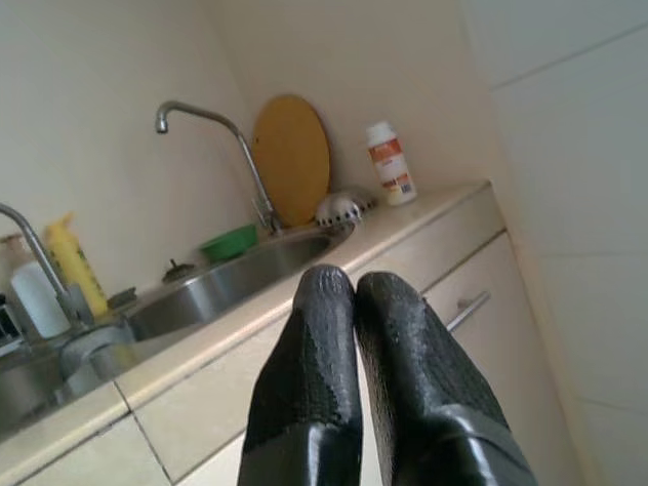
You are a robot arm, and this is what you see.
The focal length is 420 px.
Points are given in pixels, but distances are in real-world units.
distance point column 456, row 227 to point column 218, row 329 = 34.5 cm
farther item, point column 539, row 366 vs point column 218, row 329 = point column 539, row 366
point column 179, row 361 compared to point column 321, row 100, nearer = point column 179, row 361
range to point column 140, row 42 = 93.6 cm
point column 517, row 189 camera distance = 60.5 cm
